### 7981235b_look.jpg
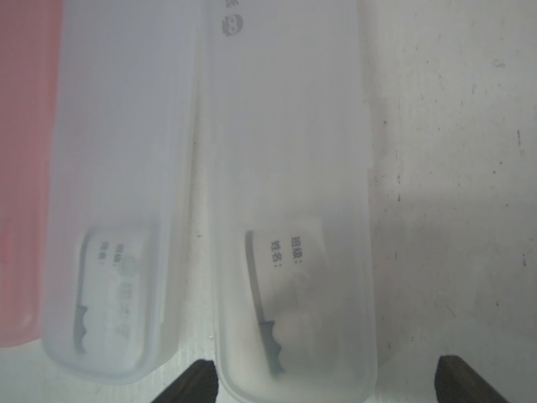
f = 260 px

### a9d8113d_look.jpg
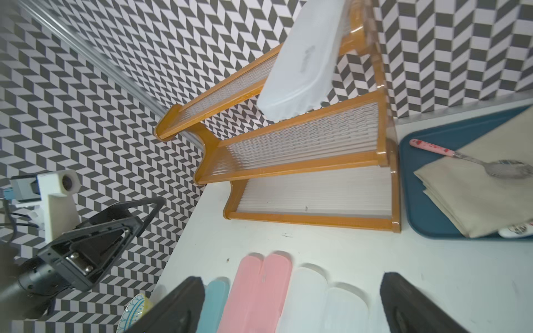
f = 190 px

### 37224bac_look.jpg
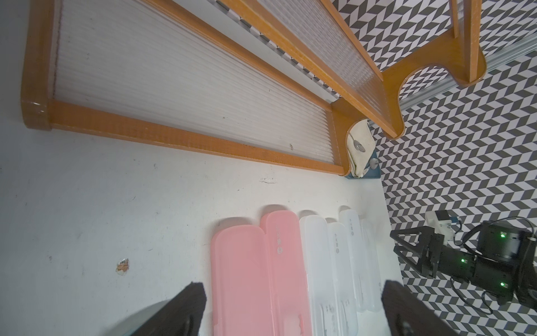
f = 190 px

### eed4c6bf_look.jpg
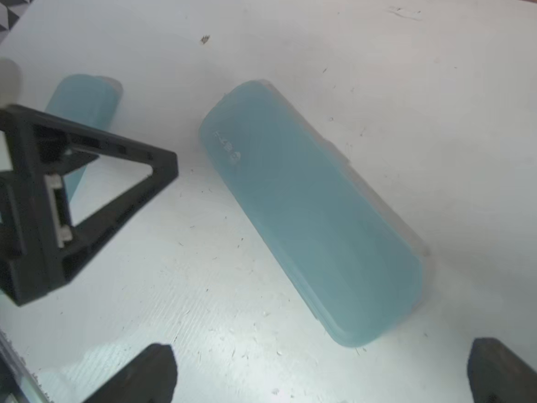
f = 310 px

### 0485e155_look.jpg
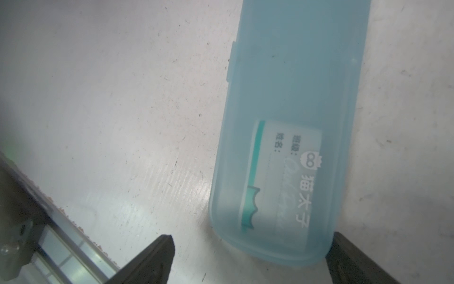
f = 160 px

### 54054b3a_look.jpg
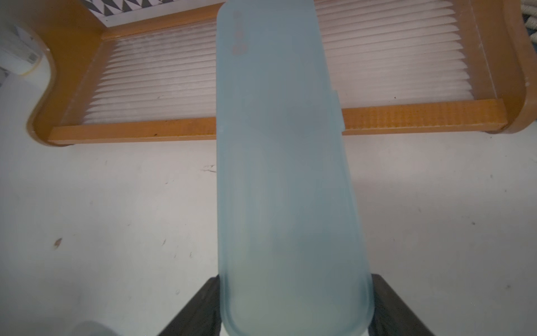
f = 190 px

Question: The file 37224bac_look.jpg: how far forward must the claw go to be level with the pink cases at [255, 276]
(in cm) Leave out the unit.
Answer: 11.1

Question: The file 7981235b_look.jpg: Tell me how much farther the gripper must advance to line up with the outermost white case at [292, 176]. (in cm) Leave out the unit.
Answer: 5.4

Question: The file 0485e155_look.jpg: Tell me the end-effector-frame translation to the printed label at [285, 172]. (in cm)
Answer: right by 2.7 / up by 2.8 / forward by 2.3

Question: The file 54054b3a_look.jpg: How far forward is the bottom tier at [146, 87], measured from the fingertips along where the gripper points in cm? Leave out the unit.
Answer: 19.6

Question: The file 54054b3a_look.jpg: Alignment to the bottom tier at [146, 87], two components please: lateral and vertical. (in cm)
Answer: left by 17.5 / up by 7.3

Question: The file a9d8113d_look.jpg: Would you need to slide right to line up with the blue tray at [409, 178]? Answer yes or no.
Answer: Yes.

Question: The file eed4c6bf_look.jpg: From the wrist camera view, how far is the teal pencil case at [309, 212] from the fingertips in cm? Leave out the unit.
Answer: 14.2

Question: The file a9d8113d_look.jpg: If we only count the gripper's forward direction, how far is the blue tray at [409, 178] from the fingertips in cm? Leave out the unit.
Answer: 26.2

